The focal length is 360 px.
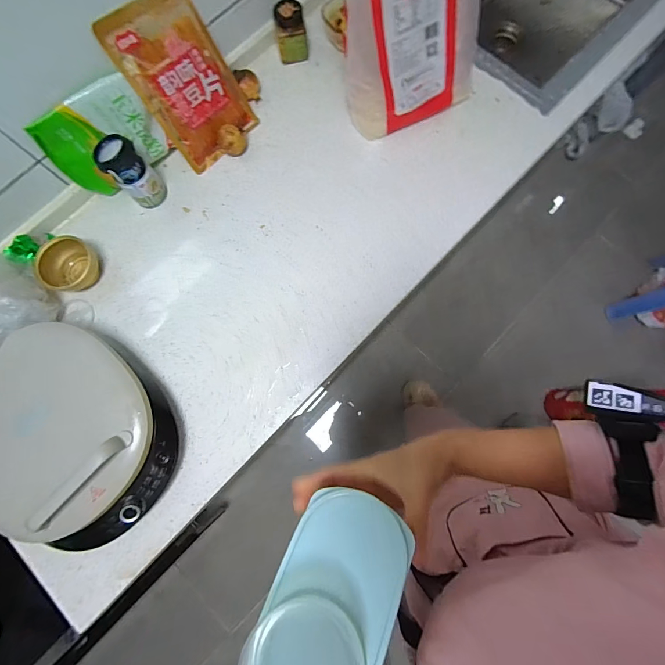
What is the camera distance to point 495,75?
749 millimetres

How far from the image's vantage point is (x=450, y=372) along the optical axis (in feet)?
4.565

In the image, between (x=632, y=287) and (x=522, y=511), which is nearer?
(x=522, y=511)

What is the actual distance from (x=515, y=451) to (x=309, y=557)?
21.6cm

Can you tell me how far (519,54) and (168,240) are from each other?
1.150 m

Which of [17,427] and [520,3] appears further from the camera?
[520,3]

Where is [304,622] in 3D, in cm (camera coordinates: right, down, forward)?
(-2.1, 21.6, 27.1)

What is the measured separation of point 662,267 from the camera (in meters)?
1.460

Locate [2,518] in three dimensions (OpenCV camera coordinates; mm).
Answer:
(-472, 264, 509)

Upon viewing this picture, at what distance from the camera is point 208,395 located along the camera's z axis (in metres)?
0.632

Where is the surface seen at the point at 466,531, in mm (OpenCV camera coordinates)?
(167, 245, 450)

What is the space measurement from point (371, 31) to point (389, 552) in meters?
0.712

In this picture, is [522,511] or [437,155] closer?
[522,511]

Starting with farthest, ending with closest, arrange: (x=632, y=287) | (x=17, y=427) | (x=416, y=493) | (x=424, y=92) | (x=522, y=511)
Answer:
1. (x=632, y=287)
2. (x=424, y=92)
3. (x=17, y=427)
4. (x=522, y=511)
5. (x=416, y=493)

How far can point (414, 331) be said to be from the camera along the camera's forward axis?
1.439 m

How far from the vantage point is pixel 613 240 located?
4.806 feet

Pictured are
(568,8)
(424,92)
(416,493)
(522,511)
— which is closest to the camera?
(416,493)

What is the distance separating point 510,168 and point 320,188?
1.238 feet

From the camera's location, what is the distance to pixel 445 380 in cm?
139.1

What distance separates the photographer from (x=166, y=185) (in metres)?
0.701

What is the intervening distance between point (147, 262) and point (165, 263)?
3.5cm

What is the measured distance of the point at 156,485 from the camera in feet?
1.858

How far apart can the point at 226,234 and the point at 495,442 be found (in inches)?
22.76
